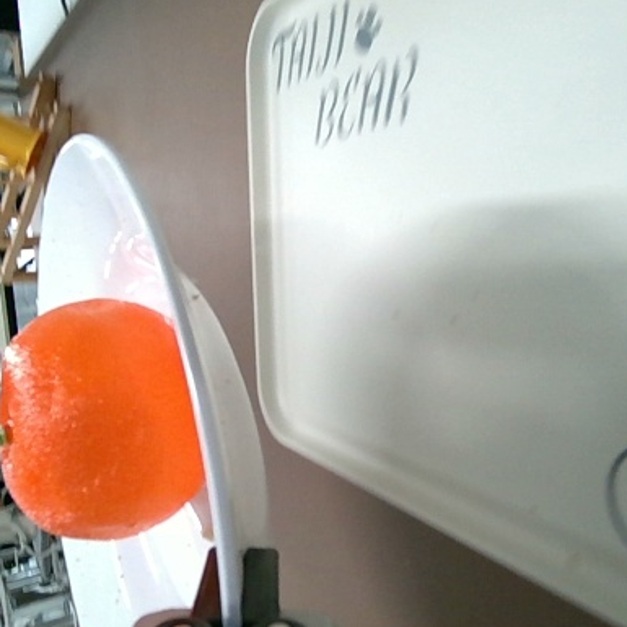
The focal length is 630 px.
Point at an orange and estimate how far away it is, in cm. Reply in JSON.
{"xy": [101, 453], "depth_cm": 16.3}
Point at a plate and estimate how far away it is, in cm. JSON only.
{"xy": [101, 249], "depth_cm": 23.1}
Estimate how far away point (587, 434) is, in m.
0.22
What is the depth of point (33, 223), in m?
0.95
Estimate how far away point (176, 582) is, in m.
0.24
